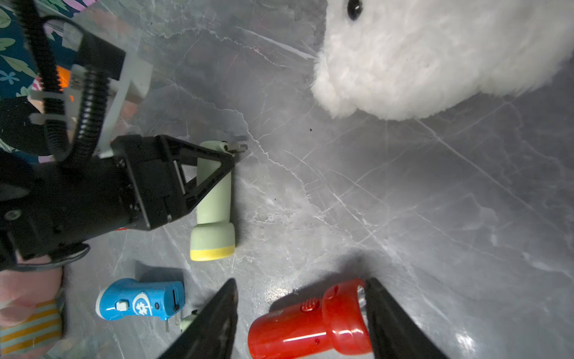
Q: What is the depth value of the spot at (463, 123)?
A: Around 15.9 cm
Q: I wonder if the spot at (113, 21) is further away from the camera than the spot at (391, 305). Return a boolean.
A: True
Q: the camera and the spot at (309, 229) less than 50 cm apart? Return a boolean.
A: True
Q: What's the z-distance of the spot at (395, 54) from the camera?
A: Around 10.6 cm
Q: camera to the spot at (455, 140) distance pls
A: Around 16.0 cm
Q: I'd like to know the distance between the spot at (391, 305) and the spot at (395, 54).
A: Around 11.0 cm
